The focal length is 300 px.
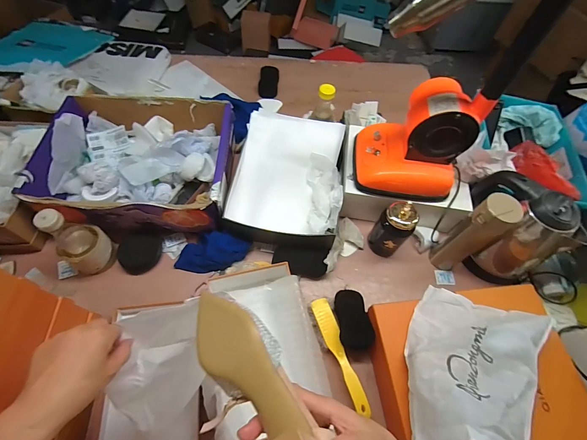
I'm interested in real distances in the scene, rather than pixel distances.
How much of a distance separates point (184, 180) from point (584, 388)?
36.06 inches

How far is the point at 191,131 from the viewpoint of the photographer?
83.2cm

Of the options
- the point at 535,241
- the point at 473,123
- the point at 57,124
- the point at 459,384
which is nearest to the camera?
the point at 459,384

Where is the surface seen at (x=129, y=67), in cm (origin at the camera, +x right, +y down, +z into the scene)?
(-54.9, -50.8, 100.1)

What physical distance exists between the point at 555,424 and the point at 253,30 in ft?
7.990

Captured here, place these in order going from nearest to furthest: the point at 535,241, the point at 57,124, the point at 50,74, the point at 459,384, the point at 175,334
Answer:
1. the point at 459,384
2. the point at 175,334
3. the point at 535,241
4. the point at 57,124
5. the point at 50,74

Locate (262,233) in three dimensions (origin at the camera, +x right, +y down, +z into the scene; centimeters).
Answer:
(-7.4, 3.3, 72.8)

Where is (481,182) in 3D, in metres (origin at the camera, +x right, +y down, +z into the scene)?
(0.426, -0.086, 0.680)

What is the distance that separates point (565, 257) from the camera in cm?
76.2

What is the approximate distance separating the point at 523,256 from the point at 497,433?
398 mm

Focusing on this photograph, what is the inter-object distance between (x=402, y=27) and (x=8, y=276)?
0.625 meters

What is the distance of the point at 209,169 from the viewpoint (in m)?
0.747

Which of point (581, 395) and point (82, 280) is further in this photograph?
point (82, 280)

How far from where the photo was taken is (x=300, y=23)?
7.214 ft

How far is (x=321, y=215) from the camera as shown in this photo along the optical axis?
0.688 metres

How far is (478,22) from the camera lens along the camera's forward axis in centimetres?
197.3

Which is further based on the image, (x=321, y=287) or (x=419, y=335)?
(x=321, y=287)

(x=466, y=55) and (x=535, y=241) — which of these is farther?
(x=466, y=55)

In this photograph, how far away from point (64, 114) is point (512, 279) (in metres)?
1.136

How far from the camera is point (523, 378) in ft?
1.501

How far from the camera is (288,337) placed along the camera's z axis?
0.567 m

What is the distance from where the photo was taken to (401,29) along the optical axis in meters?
0.443

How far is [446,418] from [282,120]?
68.9cm
